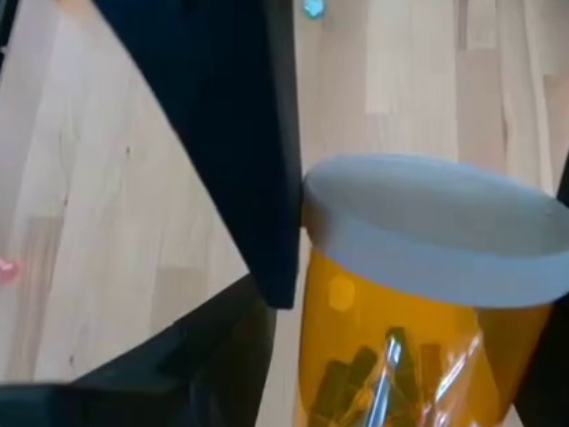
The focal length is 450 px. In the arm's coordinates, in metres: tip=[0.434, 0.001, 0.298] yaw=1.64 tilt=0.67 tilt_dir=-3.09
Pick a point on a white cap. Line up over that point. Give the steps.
White cap: pixel (449, 233)
Going straight down, the gripper lands at: (384, 289)
Offset right in the image ≈ 0.004 m
Offset up in the image ≈ 0.001 m
Image right, in the arm's axes = (cos(yaw), sin(yaw)) = (cos(1.64), sin(1.64)) = (-0.069, 0.998)
Image up, in the arm's axes = (-sin(yaw), cos(yaw)) = (-0.998, -0.069)
Move = offset right × image right + offset up × image up = 0.004 × (-0.069, 0.998) + 0.001 × (-0.998, -0.069) = (-0.001, 0.004) m
New position = tip + move = (0.434, 0.001) + (-0.001, 0.004) = (0.433, 0.005) m
Distance to move = √((-0.001)² + 0.004²) = 0.004 m
Lined up to begin with (within 0.02 m)? 0.004 < 0.02, so yes
